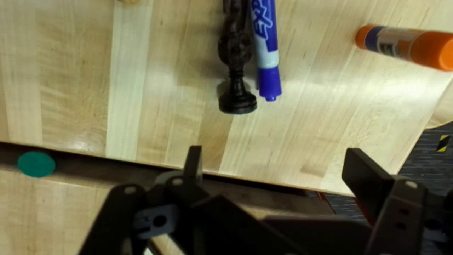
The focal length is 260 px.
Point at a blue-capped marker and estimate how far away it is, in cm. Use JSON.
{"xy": [267, 53], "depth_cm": 19.0}
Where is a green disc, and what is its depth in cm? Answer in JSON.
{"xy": [35, 164], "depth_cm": 22.6}
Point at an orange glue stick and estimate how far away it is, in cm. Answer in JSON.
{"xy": [403, 45], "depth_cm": 15.8}
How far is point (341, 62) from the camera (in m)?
0.215
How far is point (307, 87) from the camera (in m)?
0.221
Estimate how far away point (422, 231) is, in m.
0.082
